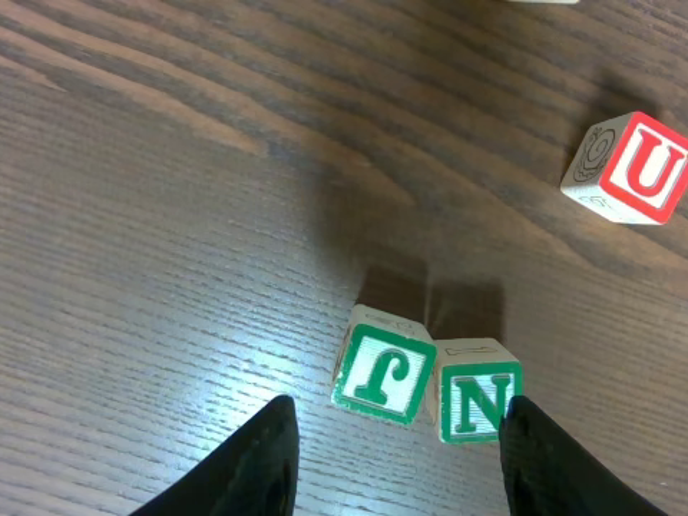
[request] i need the depth for the cube located at (387,353)
[reply] about 6.2 inches
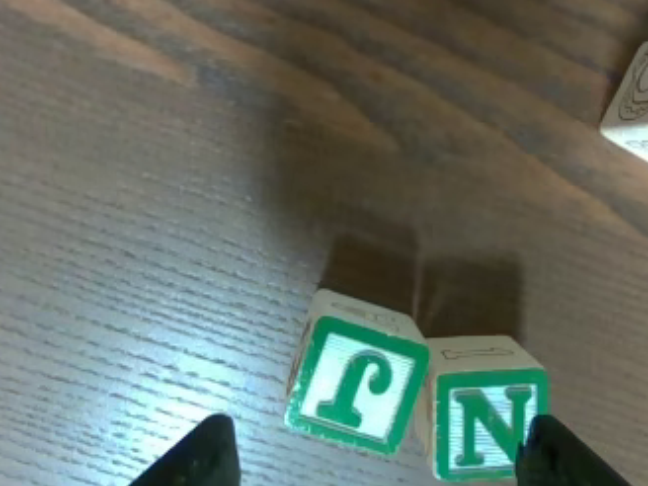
[request] i need the depth for the cube located at (358,372)
[reply] about 6.2 inches
